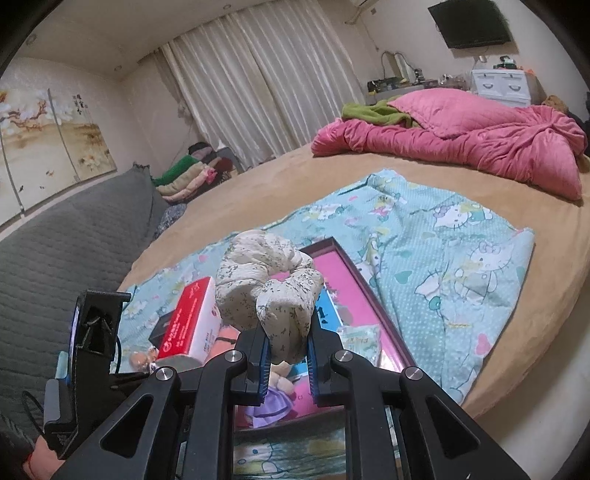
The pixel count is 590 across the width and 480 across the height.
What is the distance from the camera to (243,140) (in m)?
2.595

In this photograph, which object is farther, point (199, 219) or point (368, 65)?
point (368, 65)

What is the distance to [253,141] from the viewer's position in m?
2.628

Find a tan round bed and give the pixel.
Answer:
[280, 177]

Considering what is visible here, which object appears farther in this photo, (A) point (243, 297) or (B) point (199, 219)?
(B) point (199, 219)

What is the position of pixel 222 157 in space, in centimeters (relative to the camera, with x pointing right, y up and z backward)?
(-80.7, 111.3, -242.8)

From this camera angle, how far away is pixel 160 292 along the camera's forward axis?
24.73 inches

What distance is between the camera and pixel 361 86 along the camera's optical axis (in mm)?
2465

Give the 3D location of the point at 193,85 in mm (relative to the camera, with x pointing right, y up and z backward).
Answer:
(-1222, 2108, -2098)

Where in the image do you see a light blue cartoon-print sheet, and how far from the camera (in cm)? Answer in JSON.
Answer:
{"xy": [443, 266], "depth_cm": 28.3}

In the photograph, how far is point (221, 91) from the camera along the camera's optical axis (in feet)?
7.286

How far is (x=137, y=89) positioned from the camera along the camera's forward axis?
1.897m

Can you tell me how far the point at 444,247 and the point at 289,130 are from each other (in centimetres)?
282.5

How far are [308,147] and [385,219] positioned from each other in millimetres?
1339

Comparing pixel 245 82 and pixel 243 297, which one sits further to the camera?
pixel 245 82

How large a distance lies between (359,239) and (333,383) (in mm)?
393

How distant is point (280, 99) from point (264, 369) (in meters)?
3.068

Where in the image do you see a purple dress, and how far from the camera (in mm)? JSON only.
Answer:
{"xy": [274, 398], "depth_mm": 209}

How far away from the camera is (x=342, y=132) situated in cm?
94.5

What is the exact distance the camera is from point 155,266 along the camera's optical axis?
84.3 cm
